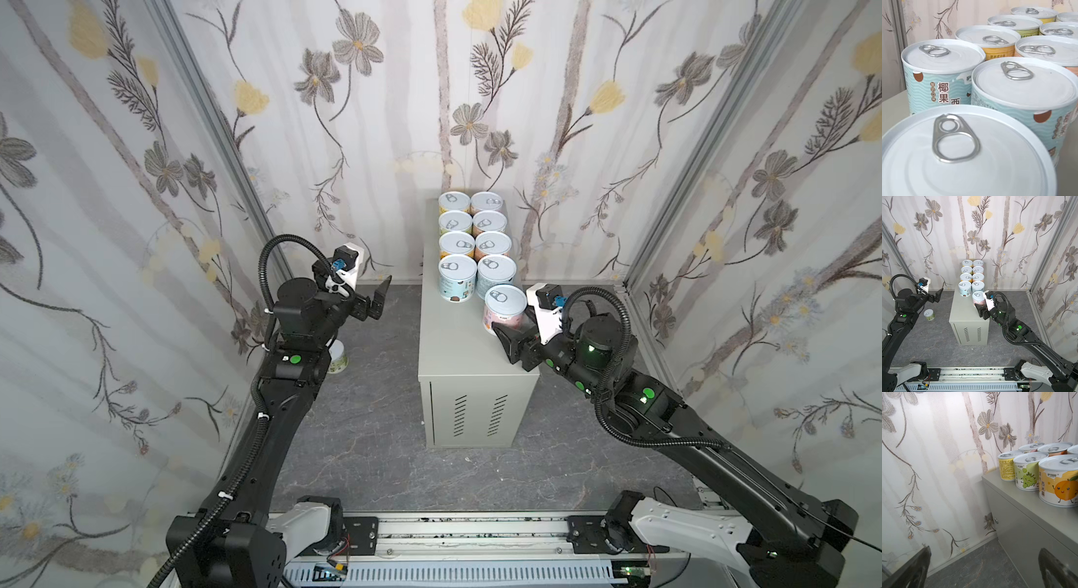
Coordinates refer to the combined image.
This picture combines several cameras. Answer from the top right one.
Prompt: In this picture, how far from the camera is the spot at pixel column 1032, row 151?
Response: 8.7 cm

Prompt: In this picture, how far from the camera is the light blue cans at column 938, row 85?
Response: 15.8 cm

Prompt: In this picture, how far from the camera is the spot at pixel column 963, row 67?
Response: 16.6 cm

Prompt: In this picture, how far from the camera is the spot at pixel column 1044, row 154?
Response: 8.5 cm

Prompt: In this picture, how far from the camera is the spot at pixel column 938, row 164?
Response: 7.9 cm

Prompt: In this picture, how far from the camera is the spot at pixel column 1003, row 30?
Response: 25.7 cm

